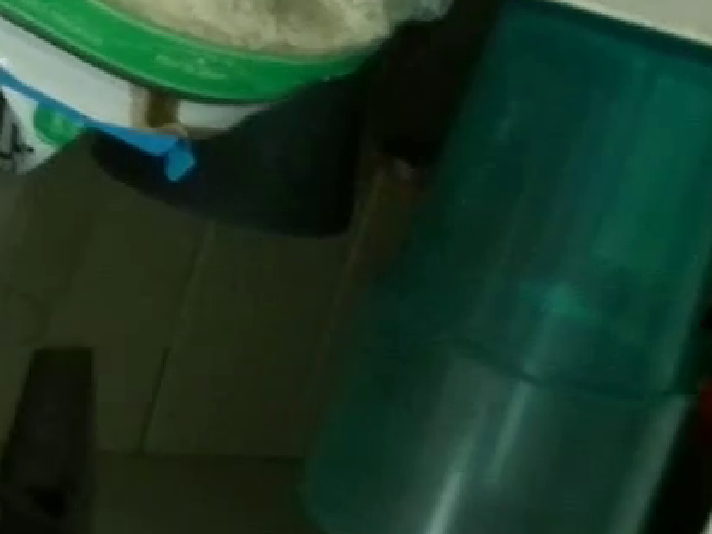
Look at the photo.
Measure the straight-line distance from the surface at (396,445) to the surface at (500,346). -> around 3.5 cm
The surface at (502,435) and the surface at (4,112): distance? -> around 16.4 cm
Let me know the depth of the surface at (500,346). -> around 29.4 cm
Tell me if the surface at (115,343) is nearer to the camera than 24 cm. Answer yes or no. -> no
What's the depth to the surface at (372,343)? -> around 31.6 cm
Can you tell how far the surface at (396,445) is from the camera? -> around 30.4 cm
